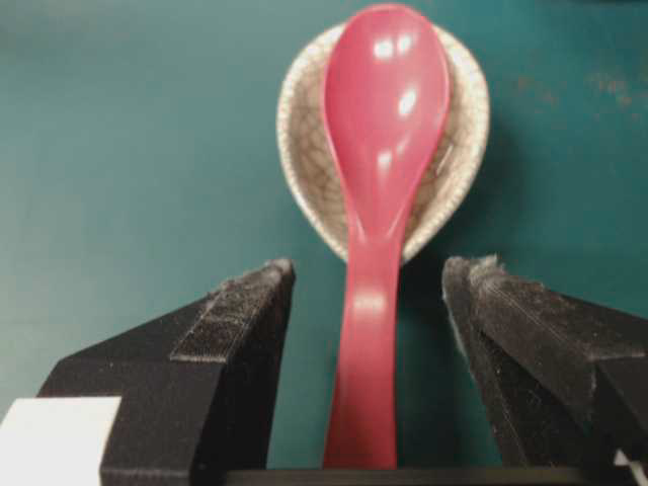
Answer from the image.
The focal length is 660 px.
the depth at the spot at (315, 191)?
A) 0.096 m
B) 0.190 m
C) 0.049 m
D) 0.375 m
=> B)
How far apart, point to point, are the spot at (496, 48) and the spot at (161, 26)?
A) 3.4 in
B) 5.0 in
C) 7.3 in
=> B)
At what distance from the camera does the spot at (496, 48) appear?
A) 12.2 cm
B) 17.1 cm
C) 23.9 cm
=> C)
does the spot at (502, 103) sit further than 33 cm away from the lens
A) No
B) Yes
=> A)
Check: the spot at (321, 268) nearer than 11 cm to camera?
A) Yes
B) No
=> B)
